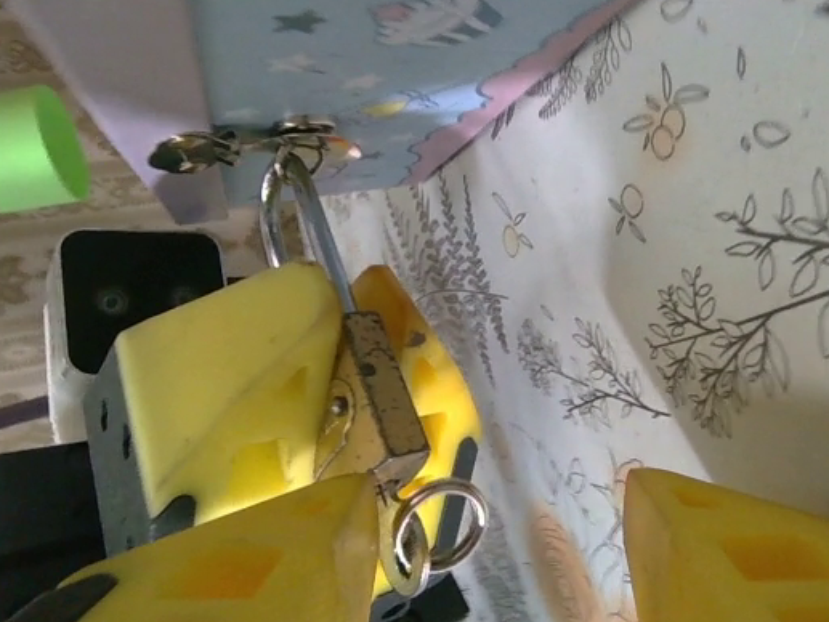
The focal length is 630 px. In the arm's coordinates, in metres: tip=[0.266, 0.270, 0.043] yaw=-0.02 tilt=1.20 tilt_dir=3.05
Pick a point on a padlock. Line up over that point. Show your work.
Padlock: at (380, 385)
Where the gripper would land: (675, 449)
Error right in the picture ~ -0.015 m
Error up in the picture ~ 0.015 m
Picture right, in the arm's axes = (cos(yaw), sin(yaw)) = (cos(-0.02), sin(-0.02)) = (1.000, -0.020)
Picture up, in the arm's axes = (-sin(yaw), cos(yaw)) = (0.020, 1.000)
Move = error right * picture right + error up * picture up = -0.015 * (1.000, -0.020) + 0.015 * (0.020, 1.000) = (-0.015, 0.015) m
Target = tip + move = (0.266, 0.270) + (-0.015, 0.015) = (0.251, 0.285) m
Distance to move = sqrt((-0.015)**2 + 0.015**2) = 0.021 m
Lined up to begin with (within 0.02 m)? 0.021 >= 0.02, so no
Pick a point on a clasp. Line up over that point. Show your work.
Clasp: at (241, 145)
Where the gripper would land: (675, 449)
Error right in the picture ~ -0.059 m
Error up in the picture ~ 0.046 m
Picture right, in the arm's axes = (cos(yaw), sin(yaw)) = (cos(-0.02), sin(-0.02)) = (1.000, -0.020)
Picture up, in the arm's axes = (-sin(yaw), cos(yaw)) = (0.020, 1.000)
Move = error right * picture right + error up * picture up = -0.059 * (1.000, -0.020) + 0.046 * (0.020, 1.000) = (-0.058, 0.047) m
Target = tip + move = (0.266, 0.270) + (-0.058, 0.047) = (0.208, 0.317) m
Distance to move = sqrt((-0.058)**2 + 0.047**2) = 0.075 m
Lined up to begin with (within 0.02 m)? 0.075 >= 0.02, so no
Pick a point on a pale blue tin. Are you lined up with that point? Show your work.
Pale blue tin: at (457, 8)
Where the gripper would land: (675, 449)
Error right in the picture ~ -0.018 m
Error up in the picture ~ 0.069 m
Picture right, in the arm's axes = (cos(yaw), sin(yaw)) = (cos(-0.02), sin(-0.02)) = (1.000, -0.020)
Picture up, in the arm's axes = (-sin(yaw), cos(yaw)) = (0.020, 1.000)
Move = error right * picture right + error up * picture up = -0.018 * (1.000, -0.020) + 0.069 * (0.020, 1.000) = (-0.017, 0.069) m
Target = tip + move = (0.266, 0.270) + (-0.017, 0.069) = (0.249, 0.339) m
Distance to move = sqrt((-0.017)**2 + 0.069**2) = 0.071 m
Lined up (within 0.02 m)? 0.071 >= 0.02, so no
